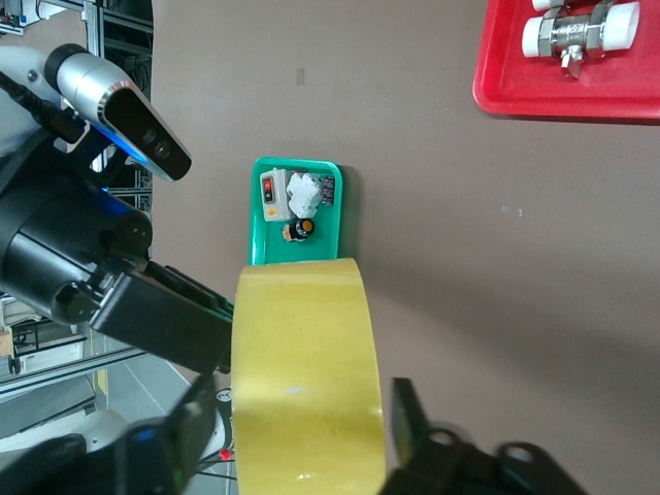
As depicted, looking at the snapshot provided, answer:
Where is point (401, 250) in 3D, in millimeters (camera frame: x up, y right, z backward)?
(-2, 113, -657)

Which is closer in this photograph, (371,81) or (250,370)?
(250,370)

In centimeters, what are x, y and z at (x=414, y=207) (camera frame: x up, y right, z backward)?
(6.6, 12.9, -63.3)

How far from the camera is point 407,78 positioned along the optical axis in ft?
2.02

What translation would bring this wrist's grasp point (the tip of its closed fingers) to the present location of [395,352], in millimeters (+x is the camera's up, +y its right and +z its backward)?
(-118, 119, -525)

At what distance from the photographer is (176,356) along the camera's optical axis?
0.589 feet

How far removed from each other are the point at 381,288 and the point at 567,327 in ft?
0.96

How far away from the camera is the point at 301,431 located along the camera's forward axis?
12.7 cm

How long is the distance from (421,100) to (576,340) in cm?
39.5

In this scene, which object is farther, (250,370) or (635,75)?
(635,75)

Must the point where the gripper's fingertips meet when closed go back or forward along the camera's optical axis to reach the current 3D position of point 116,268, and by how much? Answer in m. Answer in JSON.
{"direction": "forward", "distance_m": 0.020}

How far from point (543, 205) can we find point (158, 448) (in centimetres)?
51.4

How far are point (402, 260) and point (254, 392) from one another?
549mm

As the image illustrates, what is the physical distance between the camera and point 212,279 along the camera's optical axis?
1.10 meters

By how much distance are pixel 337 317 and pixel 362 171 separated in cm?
58.1

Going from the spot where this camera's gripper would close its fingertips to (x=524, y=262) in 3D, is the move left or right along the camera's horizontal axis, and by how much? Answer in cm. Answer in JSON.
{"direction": "right", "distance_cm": 26.4}

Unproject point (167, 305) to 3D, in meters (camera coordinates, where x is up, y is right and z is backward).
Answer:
(-0.025, -0.071, -0.172)

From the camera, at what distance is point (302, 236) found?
2.574 feet

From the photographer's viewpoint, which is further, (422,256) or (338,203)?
(338,203)

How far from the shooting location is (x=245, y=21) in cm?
88.0

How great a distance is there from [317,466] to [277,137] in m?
0.79

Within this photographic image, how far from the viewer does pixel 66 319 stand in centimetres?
19.5

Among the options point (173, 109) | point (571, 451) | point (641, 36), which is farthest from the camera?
point (173, 109)

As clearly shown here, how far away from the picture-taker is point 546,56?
1.483 feet

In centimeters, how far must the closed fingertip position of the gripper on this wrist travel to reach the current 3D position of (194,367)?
5.7

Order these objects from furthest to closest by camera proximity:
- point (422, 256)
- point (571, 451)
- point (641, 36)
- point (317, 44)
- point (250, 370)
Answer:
1. point (317, 44)
2. point (422, 256)
3. point (571, 451)
4. point (641, 36)
5. point (250, 370)

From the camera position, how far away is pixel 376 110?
2.169ft
